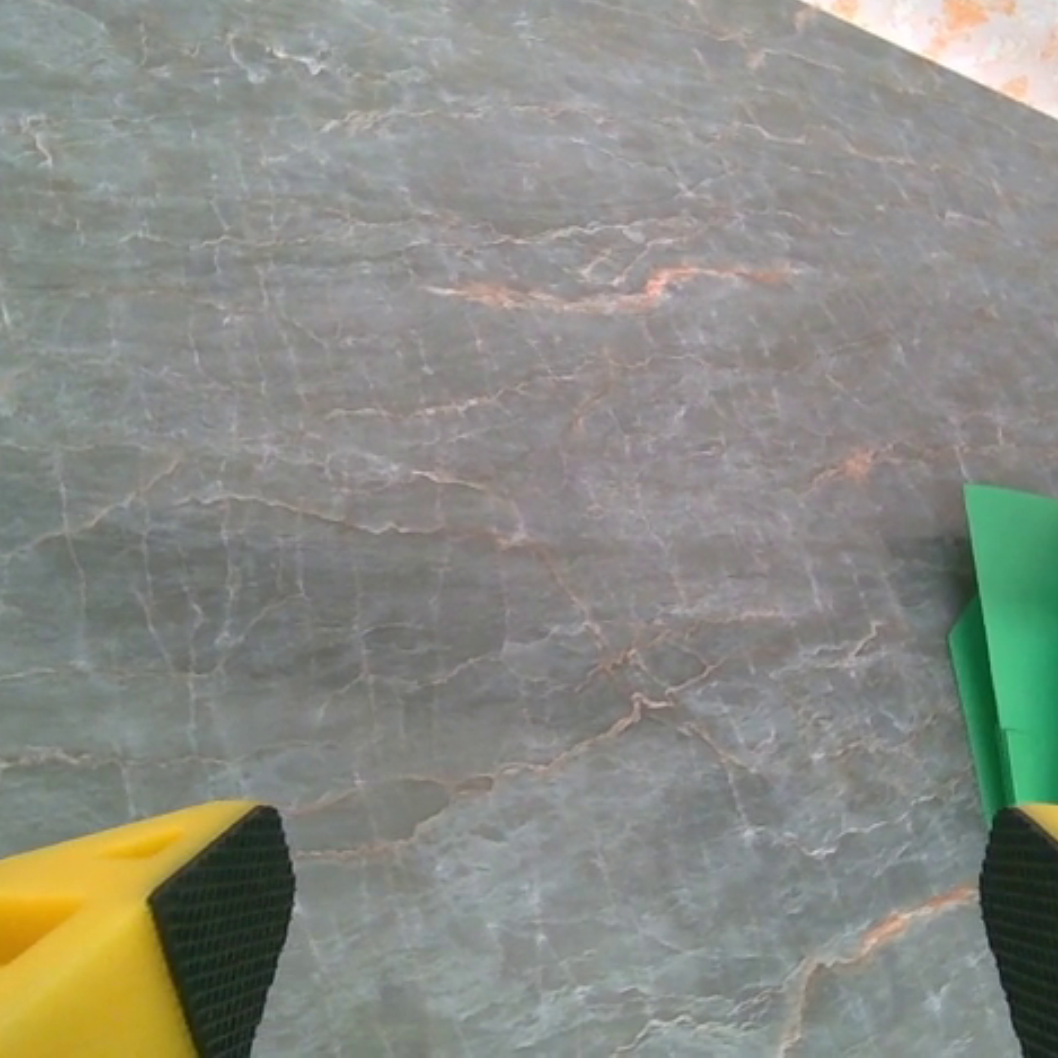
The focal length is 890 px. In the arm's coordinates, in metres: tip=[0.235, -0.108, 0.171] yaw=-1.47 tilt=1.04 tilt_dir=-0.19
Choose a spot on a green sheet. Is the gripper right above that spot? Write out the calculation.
Green sheet: at (1038, 646)
Where the gripper would land: (370, 953)
Offset right in the picture ≈ 0.238 m
Offset up in the picture ≈ 0.112 m
Picture right, in the arm's axes = (cos(yaw), sin(yaw)) = (cos(-1.47), sin(-1.47)) = (0.101, -0.995)
Picture up, in the arm's axes = (-sin(yaw), cos(yaw)) = (0.995, 0.101)
Move = offset right * picture right + offset up * picture up = 0.238 * (0.101, -0.995) + 0.112 * (0.995, 0.101) = (0.135, -0.225) m
Target = tip + move = (0.235, -0.108) + (0.135, -0.225) = (0.370, -0.333) m
Distance to move = sqrt(0.135^2 + (-0.225)^2) = 0.262 m
Lined up (within 0.02 m)? 0.262 >= 0.02, so no
